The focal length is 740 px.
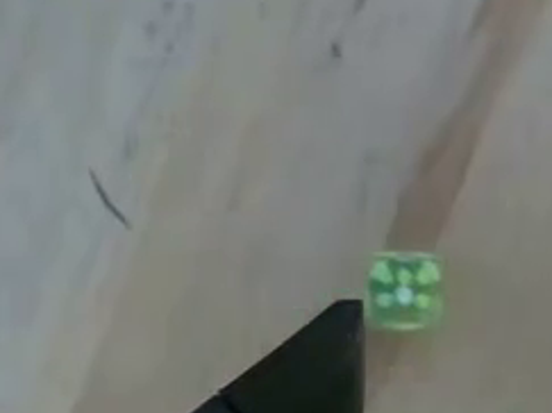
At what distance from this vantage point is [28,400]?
0.159 meters

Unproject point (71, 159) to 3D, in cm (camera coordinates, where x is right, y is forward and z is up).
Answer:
(-4.0, 15.6, 0.9)

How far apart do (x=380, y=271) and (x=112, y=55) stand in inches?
2.69

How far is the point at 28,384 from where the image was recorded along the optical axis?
0.520ft

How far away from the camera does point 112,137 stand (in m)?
0.154

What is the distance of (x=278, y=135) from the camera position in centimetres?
14.8

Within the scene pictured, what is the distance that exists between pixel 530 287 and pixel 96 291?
3.40 inches

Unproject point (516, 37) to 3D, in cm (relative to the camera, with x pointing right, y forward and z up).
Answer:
(4.7, 13.9, 3.3)

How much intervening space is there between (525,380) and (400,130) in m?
0.055

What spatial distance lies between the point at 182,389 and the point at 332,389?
79 mm

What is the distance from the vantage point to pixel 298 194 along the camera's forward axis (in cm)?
14.7

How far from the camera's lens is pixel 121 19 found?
0.502ft

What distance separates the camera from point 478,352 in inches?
5.56

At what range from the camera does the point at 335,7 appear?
145mm

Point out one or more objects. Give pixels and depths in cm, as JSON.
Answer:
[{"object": "tiny green cube", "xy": [400, 291], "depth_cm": 14.1}]
